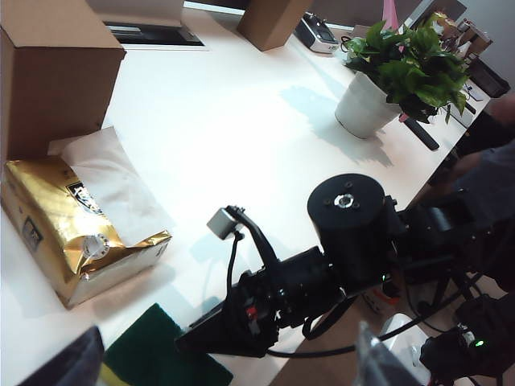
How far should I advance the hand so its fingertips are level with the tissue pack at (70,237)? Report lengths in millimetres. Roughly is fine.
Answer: 191 mm.
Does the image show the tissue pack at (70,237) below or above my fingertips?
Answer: Above.
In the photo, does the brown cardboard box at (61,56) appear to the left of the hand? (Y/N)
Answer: Y.
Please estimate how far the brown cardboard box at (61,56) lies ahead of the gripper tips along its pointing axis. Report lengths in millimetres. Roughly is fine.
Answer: 242 mm.
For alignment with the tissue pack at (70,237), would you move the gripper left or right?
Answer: Left.
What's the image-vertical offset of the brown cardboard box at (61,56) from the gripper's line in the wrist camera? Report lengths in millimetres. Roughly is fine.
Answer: Up by 34 mm.
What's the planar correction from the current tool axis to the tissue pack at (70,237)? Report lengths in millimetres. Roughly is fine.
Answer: Left by 159 mm / down by 106 mm.
